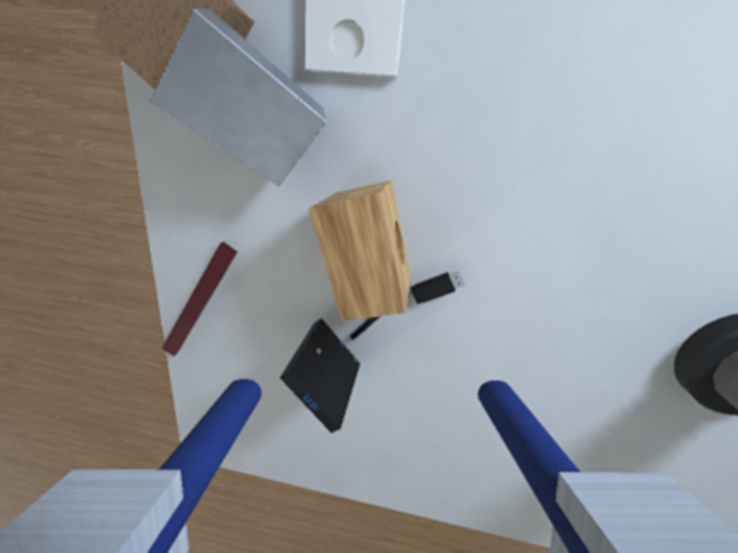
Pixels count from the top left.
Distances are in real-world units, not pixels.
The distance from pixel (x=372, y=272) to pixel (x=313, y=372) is 0.11 metres.
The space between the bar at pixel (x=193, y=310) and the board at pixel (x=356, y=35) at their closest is 0.17 metres.
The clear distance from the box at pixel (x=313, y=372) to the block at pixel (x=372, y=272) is 0.06 metres.
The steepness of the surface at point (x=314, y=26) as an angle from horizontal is 0 deg.
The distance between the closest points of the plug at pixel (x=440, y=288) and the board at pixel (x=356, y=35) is 0.16 metres.
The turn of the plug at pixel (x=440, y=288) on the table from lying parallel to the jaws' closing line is 27 deg.
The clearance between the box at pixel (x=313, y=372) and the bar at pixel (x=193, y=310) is 0.10 metres.
